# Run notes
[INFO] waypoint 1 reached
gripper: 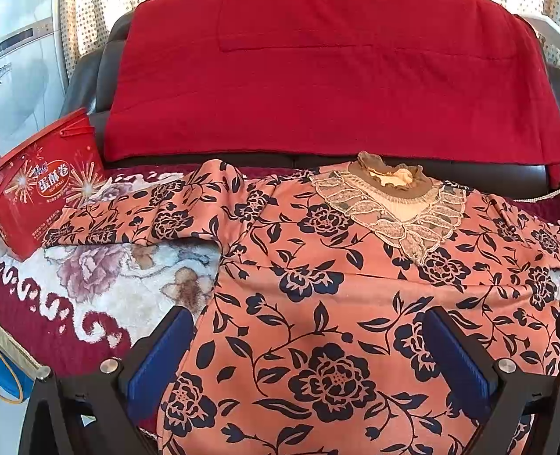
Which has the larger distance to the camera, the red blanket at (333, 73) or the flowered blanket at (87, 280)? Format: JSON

{"answer": "red blanket"}

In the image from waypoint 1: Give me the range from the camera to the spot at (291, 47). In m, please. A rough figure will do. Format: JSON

{"answer_m": 0.50}

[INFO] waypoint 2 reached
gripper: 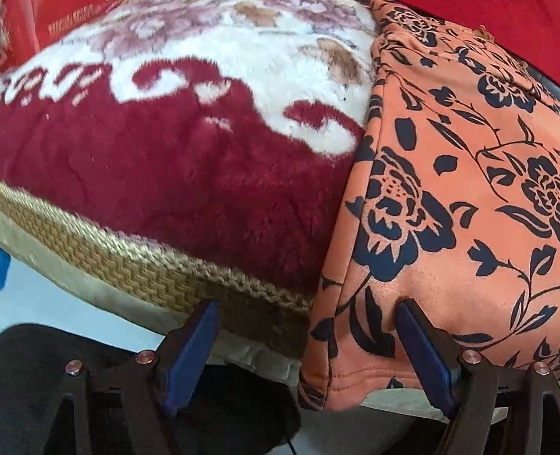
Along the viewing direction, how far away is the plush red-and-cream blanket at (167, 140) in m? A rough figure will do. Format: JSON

{"answer_m": 0.12}

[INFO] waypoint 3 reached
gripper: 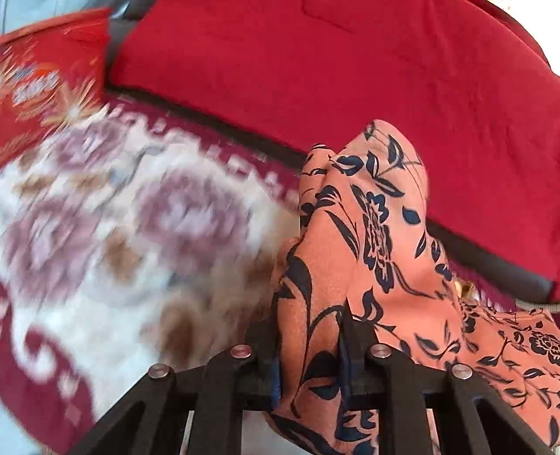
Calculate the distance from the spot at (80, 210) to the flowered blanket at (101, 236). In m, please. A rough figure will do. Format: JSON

{"answer_m": 0.05}

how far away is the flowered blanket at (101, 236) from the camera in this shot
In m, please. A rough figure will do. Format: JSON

{"answer_m": 0.22}

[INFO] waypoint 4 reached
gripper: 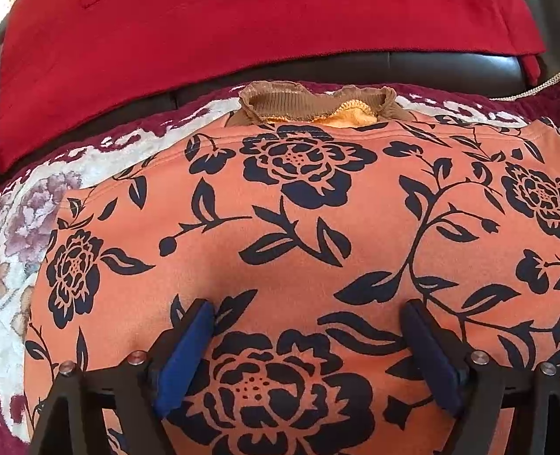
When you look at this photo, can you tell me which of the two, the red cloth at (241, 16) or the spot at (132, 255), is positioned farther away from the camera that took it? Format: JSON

{"answer": "red cloth at (241, 16)"}

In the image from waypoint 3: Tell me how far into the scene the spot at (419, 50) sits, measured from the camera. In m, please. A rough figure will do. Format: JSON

{"answer_m": 0.36}

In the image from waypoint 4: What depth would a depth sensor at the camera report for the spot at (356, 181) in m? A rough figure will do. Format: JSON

{"answer_m": 0.14}

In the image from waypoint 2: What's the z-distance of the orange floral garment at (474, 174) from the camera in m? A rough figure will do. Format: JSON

{"answer_m": 0.13}

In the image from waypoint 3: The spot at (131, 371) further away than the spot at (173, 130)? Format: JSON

{"answer": false}

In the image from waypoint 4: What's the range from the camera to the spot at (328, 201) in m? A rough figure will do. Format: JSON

{"answer_m": 0.14}

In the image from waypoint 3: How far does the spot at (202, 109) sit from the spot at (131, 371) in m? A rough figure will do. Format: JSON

{"answer_m": 0.40}

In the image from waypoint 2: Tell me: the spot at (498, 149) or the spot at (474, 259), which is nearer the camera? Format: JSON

{"answer": "spot at (474, 259)"}

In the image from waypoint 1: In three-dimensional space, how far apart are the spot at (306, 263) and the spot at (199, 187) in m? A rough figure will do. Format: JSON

{"answer_m": 0.20}

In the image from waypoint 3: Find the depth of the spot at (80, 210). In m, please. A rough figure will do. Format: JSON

{"answer_m": 0.23}

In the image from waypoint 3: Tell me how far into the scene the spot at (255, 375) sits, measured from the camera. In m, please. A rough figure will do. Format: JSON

{"answer_m": 0.07}

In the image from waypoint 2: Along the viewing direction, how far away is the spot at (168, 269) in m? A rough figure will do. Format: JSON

{"answer_m": 0.14}

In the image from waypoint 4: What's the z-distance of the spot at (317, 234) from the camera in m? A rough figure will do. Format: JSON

{"answer_m": 0.13}

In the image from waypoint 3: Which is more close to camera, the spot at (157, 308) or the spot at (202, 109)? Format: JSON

{"answer": "spot at (157, 308)"}

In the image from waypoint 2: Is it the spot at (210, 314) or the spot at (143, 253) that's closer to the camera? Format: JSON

{"answer": "spot at (210, 314)"}

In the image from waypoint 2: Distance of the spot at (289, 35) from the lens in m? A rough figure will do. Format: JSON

{"answer_m": 0.18}

